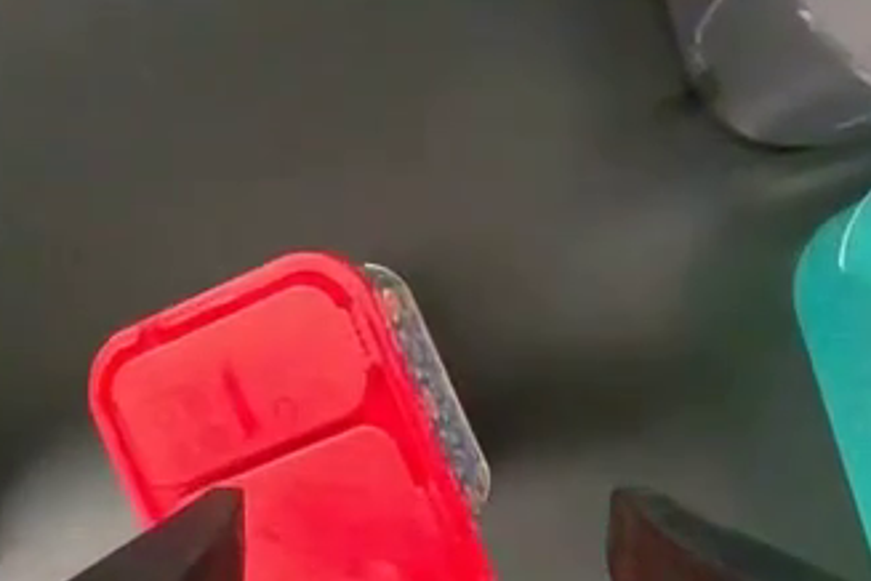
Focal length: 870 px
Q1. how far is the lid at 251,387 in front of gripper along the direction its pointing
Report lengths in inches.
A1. 1

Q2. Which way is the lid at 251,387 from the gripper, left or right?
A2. left

